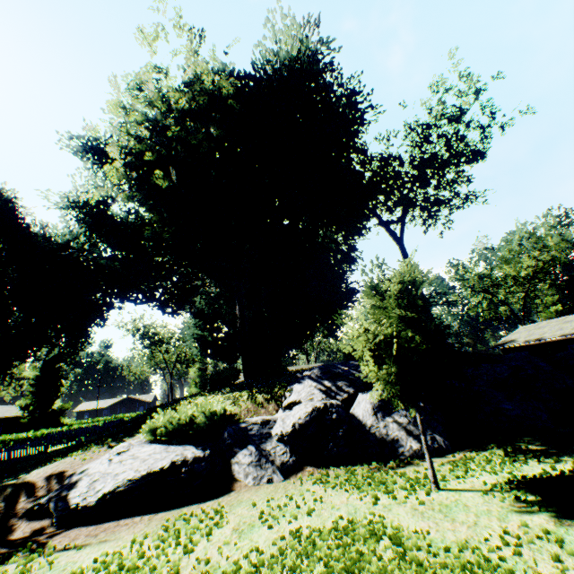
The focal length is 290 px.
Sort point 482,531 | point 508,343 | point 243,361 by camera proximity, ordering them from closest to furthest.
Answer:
point 482,531, point 243,361, point 508,343

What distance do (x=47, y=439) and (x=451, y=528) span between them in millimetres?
28510

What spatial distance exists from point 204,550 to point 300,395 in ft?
20.0

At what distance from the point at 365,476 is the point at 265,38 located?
74.4 ft

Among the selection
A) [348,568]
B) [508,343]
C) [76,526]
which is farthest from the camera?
[508,343]

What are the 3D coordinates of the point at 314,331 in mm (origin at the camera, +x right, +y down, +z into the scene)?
(5248, 8517, 55062)

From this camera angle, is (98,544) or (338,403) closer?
(98,544)

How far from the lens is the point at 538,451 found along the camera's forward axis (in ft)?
23.9

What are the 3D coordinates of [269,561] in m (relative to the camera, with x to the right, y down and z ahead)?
(-0.25, 3.96, 4.13)

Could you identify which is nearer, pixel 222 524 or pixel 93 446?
pixel 222 524

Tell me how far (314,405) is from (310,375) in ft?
7.18

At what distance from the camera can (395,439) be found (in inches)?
335

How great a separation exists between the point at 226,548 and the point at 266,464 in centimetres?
346

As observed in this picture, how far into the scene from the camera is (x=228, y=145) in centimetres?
1828

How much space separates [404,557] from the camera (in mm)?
3752

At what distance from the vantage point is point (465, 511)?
4.82 metres

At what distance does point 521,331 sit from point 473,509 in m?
39.7

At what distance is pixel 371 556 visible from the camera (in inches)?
152

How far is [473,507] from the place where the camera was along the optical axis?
16.2 ft

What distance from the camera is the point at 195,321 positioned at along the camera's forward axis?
41750mm

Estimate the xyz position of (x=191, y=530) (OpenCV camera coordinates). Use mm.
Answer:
(-1786, 4554, 5367)

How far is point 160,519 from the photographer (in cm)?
620

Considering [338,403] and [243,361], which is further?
[243,361]
